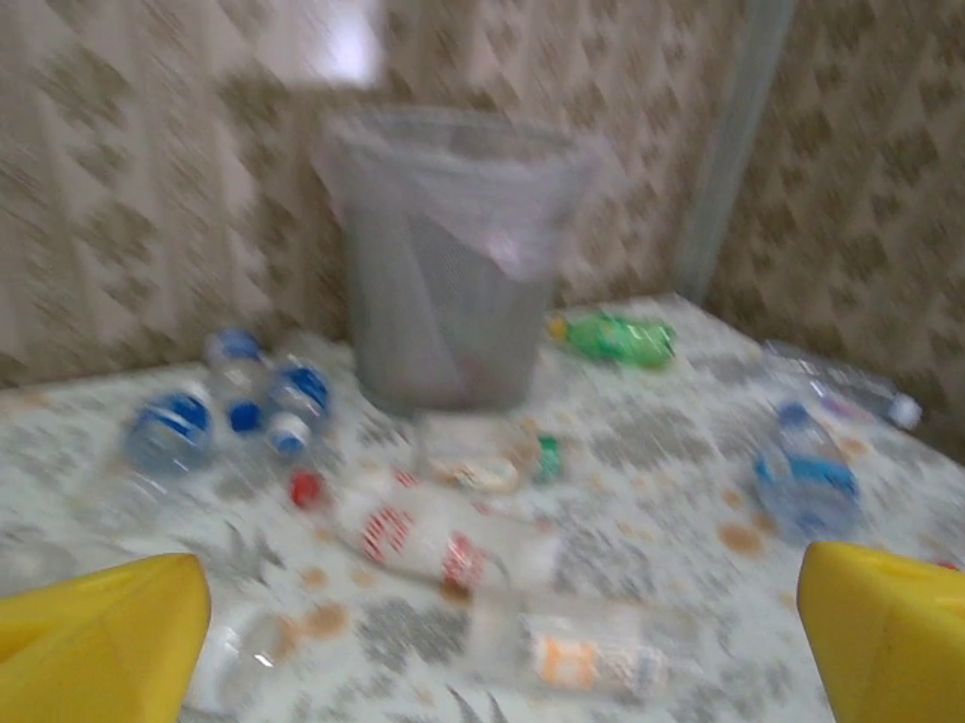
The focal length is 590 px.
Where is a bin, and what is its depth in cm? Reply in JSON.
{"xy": [453, 256], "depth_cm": 51.6}
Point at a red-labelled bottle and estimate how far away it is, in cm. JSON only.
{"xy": [415, 539], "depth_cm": 44.8}
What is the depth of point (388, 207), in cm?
49.7
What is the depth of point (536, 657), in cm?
36.9
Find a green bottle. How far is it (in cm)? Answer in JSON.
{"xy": [615, 338], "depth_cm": 76.1}
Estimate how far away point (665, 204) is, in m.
0.950
